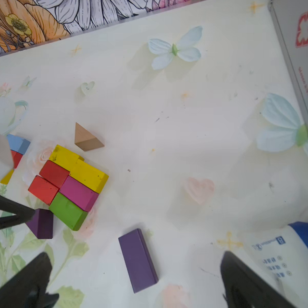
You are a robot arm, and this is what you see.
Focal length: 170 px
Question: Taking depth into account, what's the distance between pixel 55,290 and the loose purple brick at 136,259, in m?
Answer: 0.130m

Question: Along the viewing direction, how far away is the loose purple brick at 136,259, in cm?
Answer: 20.5cm

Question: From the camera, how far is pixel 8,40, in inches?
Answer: 19.4in

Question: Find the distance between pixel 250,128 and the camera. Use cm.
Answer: 25.3cm

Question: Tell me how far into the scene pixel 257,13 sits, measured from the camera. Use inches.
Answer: 12.9in

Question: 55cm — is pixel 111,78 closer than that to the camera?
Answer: Yes

